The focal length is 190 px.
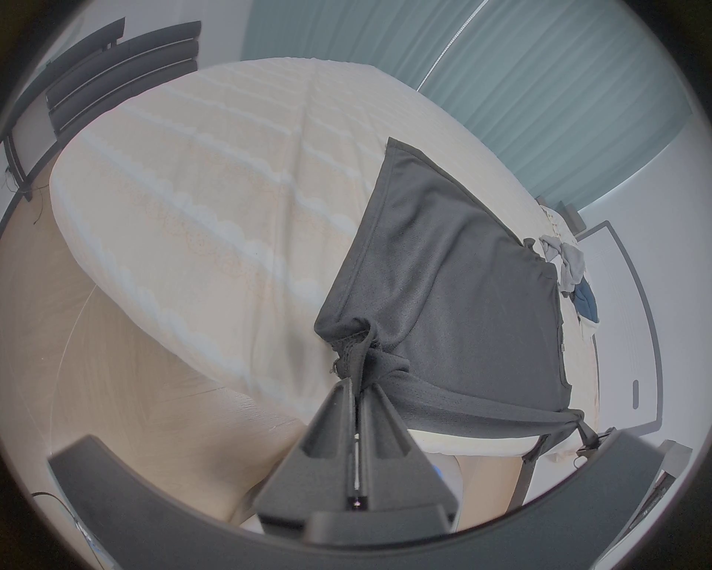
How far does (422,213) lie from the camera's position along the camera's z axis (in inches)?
8.41

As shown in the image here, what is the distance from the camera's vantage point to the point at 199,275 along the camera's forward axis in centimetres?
11.0

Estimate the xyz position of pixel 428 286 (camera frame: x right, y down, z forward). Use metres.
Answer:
(0.069, 0.002, 0.173)

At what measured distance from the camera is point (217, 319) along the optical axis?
11.0 cm

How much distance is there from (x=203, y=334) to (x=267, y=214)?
0.104 metres

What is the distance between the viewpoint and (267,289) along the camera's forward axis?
0.127 meters

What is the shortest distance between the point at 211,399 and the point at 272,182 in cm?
54.1

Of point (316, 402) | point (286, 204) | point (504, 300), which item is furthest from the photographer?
point (504, 300)

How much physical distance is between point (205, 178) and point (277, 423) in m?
0.559

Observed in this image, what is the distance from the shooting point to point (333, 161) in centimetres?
20.3

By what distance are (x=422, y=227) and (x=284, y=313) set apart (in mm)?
167

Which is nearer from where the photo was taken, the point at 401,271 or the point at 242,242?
the point at 242,242

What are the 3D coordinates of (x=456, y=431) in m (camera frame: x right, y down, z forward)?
(0.097, 0.140, 0.142)

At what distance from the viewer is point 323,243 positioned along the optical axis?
15.8 centimetres

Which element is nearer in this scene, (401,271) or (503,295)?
(401,271)

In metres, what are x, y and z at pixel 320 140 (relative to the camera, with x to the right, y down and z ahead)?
(-0.045, -0.187, 0.210)

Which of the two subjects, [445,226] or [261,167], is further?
[445,226]

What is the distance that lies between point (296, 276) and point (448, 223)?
7.75 inches

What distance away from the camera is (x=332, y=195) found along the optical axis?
0.182 metres

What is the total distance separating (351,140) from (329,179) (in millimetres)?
109

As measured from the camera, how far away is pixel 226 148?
0.150m

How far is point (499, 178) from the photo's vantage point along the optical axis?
583mm

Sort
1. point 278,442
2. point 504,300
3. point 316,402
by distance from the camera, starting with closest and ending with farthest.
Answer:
point 316,402, point 504,300, point 278,442
